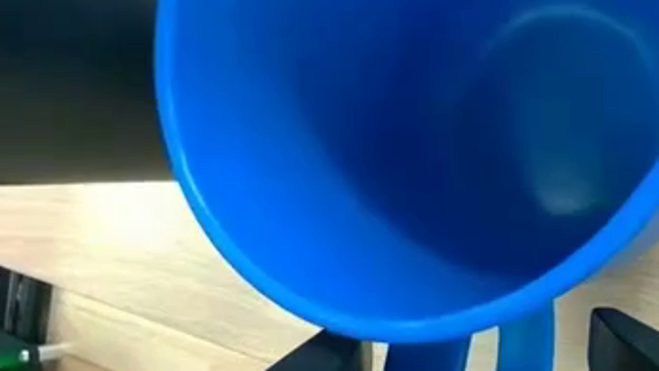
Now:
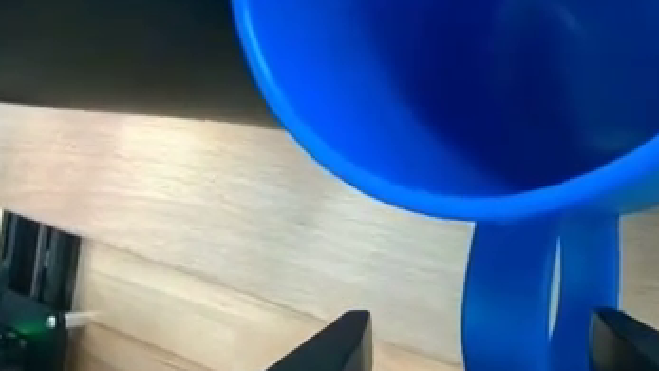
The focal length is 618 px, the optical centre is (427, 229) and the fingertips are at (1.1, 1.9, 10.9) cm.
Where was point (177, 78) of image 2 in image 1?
[120, 154]
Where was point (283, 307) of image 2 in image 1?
[242, 352]
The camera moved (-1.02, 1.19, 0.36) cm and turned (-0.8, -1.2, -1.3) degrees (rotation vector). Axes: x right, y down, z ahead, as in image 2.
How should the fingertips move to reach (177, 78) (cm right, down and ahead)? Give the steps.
Same point in image 1: (120, 154)
Lens distortion: small
With the camera's turn undone = (120, 154) rotated by (0.8, 1.2, 1.3) degrees = (137, 139)
Parallax in y = 139 - 78 = 61 px
Pixels from centre = 139 - 229 = -90 px
Depth = (focal length × move down - pixels from centre × move ahead) / parallax = (618 × 1.19 - (-90) × 0.36) / 61 = (735.42 - (-32.4)) / 61 = 767.82 / 61 = 12.6 cm
Right of the camera = (x - centre x) × depth / focal length = (177 - 427) × 12.6 / 618 = -5.1 cm
Down from the camera = (y - centre y) × depth / focal length = (78 - 229) × 12.6 / 618 = -3.1 cm
From the fingertips = (right, down, depth) - fingertips = (-5.1, -3.1, 12.6) - (1.1, 1.9, 10.9) = (-6.2, -5.0, 1.7) cm
Would the fingertips close on that exact spot? no
